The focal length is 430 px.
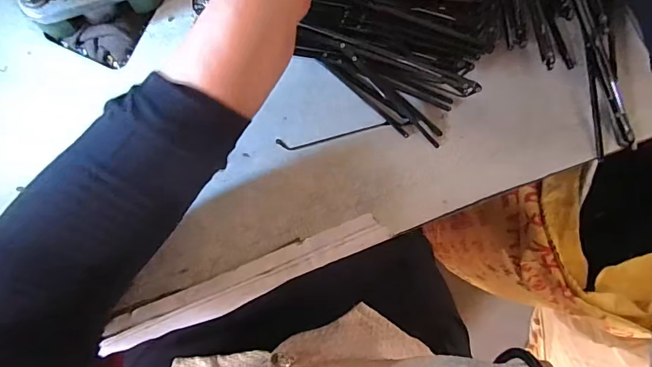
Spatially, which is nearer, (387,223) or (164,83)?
(164,83)

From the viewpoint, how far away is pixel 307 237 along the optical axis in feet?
0.98

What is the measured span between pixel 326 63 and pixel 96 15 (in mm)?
162

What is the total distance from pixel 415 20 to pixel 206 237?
0.675 ft

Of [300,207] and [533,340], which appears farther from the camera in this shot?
[533,340]

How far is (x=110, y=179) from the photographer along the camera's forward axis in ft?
0.65

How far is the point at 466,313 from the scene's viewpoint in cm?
116.0

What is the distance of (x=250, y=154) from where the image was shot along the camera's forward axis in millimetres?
302

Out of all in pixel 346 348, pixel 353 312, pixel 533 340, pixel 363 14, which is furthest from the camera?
pixel 533 340

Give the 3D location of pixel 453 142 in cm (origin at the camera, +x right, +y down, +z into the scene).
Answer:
(9.4, -3.0, 31.6)

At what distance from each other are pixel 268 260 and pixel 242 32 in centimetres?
15.5

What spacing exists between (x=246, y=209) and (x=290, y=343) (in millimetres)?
139

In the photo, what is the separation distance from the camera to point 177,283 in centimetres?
28.8

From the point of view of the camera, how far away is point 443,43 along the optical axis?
29.7cm

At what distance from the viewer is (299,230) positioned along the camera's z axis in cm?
29.9

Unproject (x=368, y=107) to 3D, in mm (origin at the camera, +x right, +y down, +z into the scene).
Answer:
(31, -55, 312)

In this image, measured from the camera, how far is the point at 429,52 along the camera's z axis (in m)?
0.30

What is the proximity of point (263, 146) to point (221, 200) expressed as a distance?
0.05 meters

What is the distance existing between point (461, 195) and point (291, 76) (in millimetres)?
149

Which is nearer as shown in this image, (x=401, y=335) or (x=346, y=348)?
(x=346, y=348)

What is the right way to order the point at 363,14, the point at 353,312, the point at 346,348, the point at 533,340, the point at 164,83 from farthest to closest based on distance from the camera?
the point at 533,340 > the point at 353,312 > the point at 346,348 > the point at 363,14 > the point at 164,83

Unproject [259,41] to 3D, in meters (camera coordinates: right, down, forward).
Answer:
(-0.032, -0.068, 0.206)

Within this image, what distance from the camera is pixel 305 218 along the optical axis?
0.30 m
